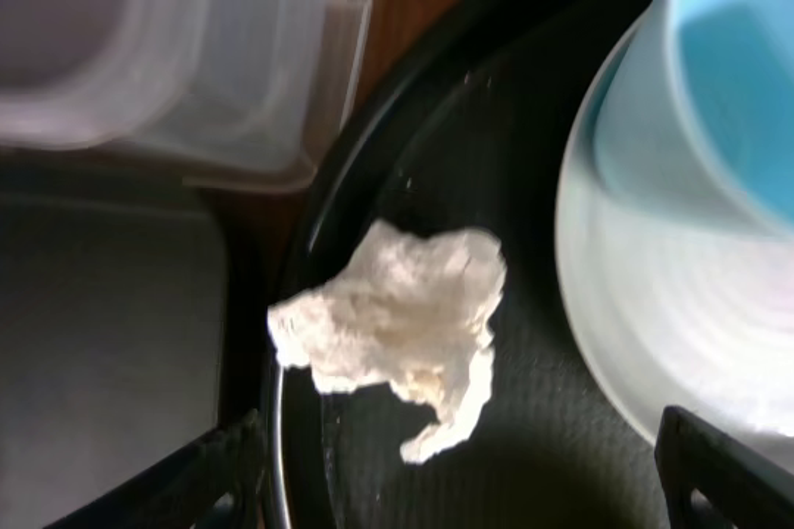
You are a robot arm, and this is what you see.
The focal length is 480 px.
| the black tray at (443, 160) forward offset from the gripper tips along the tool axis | 100 mm. |
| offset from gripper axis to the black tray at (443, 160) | Left: 7 mm / up: 30 mm. |
